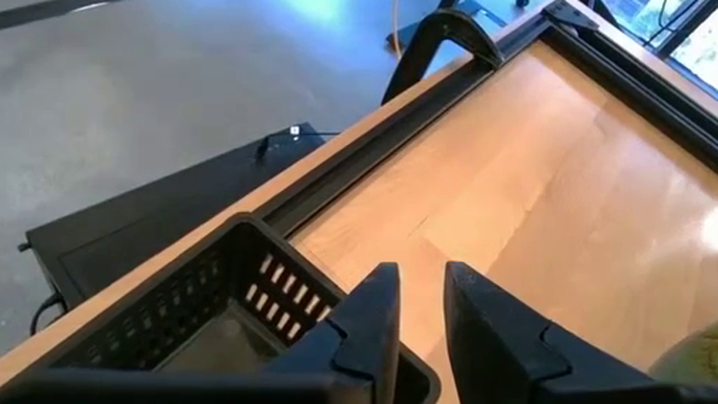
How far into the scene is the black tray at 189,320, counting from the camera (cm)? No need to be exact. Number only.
20
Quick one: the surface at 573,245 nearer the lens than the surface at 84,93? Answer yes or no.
Yes
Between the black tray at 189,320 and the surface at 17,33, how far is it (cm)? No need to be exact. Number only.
161
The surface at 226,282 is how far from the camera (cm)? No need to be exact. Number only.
21
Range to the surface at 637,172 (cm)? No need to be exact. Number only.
43
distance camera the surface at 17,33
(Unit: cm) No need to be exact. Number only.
138
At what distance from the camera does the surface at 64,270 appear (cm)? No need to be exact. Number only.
54
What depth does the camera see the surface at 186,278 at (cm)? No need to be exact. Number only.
19
